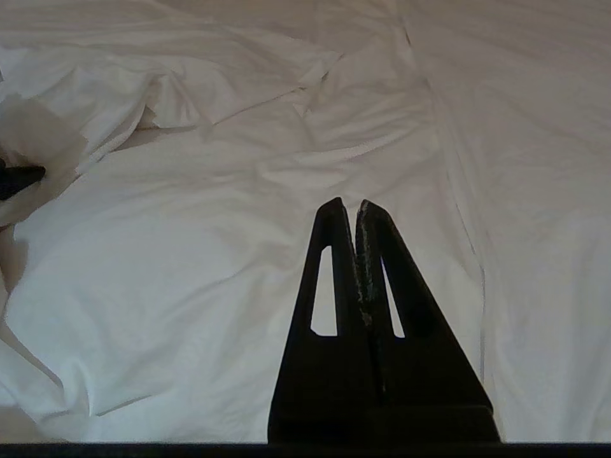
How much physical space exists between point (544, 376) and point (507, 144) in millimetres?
237

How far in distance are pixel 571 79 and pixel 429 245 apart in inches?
11.69

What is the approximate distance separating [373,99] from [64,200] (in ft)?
1.333

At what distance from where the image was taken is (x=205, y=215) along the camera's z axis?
15.80 inches

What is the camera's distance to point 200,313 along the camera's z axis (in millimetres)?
366

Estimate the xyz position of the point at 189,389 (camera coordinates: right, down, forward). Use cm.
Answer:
(-9.9, 13.9, 35.7)

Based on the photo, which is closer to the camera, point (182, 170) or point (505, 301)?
point (505, 301)

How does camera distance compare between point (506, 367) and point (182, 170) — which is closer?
point (506, 367)

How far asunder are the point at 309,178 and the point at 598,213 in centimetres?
27.5

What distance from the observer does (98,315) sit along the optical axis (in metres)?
0.371

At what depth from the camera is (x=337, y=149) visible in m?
0.473

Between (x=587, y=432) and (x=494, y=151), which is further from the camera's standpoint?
(x=494, y=151)

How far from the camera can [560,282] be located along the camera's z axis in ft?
1.092

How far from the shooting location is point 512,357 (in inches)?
12.85

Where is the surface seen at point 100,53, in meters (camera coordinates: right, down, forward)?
(-0.230, -0.197, 0.469)

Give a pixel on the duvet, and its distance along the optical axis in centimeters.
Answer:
[202, 266], 37.9 centimeters

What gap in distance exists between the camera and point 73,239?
1.285 ft

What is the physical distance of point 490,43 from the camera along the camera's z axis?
0.593m
